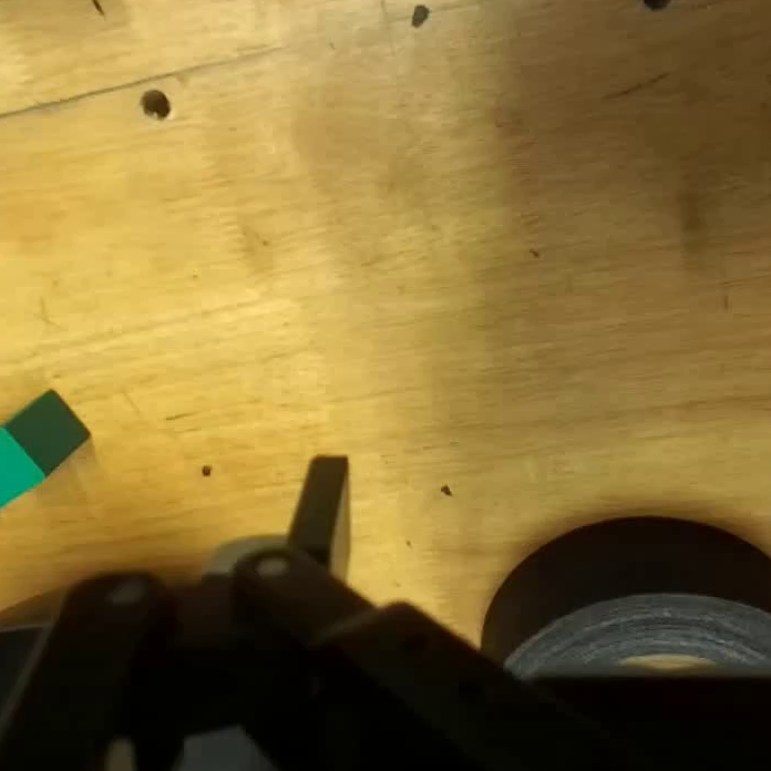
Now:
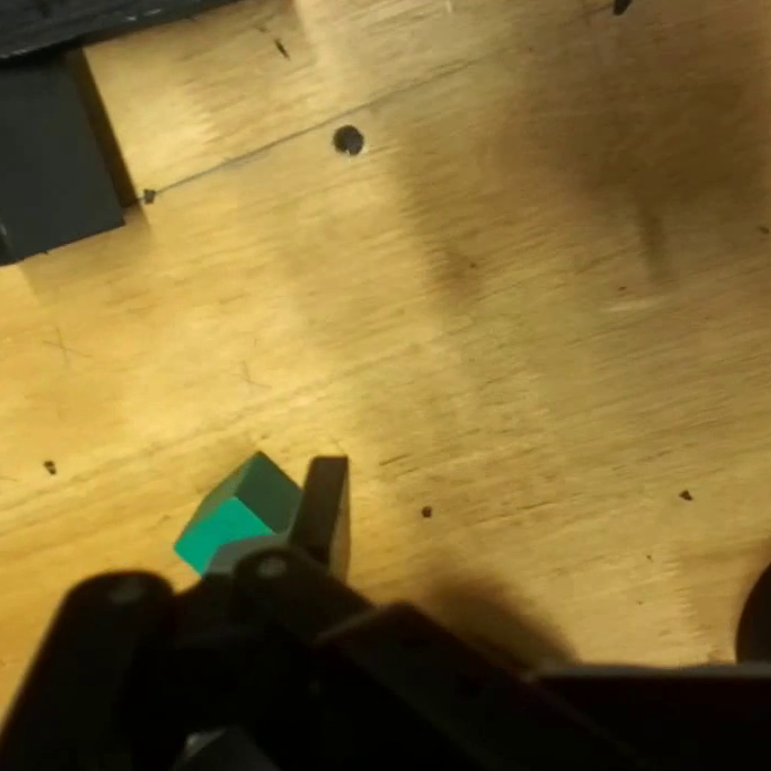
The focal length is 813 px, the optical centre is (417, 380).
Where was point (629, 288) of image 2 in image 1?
[408, 288]
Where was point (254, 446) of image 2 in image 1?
[47, 384]
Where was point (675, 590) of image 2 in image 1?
[431, 578]
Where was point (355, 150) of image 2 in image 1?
[161, 114]
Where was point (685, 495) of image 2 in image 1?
[445, 490]
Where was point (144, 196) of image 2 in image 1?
out of view
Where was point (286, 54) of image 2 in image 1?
[101, 11]
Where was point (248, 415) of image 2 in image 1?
[43, 353]
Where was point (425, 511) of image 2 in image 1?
[205, 469]
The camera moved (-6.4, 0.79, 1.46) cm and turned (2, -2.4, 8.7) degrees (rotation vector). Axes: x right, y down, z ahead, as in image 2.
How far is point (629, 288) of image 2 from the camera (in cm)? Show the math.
Same point in image 1: (408, 288)
Lens distortion: small
Corrected for the turn = (408, 288) rotated by (-2, 2.4, -8.7) degrees = (430, 316)
Disparity in x = 430 - 629 = -199 px
Pixels from centre = 430 - 417 = 13 px
Depth = (focal length × move right - pixels from centre × move ahead) / disparity = (813 × (-6.4) - 13 × 1.46) / (-199) = (-5203.2 - 18.98) / (-199) = -5222.18 / (-199) = 26.2 cm
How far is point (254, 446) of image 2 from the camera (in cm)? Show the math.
Same point in image 1: (47, 384)
Lens distortion: small
Corrected for the turn = (47, 384) rotated by (-2, 2.4, -8.7) degrees = (93, 464)
Disparity in x = 93 - 254 = -161 px
Pixels from centre = 93 - 417 = -324 px
Depth = (focal length × move right - pixels from centre × move ahead) / disparity = (813 × (-6.4) - (-324) × 1.46) / (-161) = (-5203.2 - (-473.04)) / (-161) = -4730.16 / (-161) = 29.4 cm
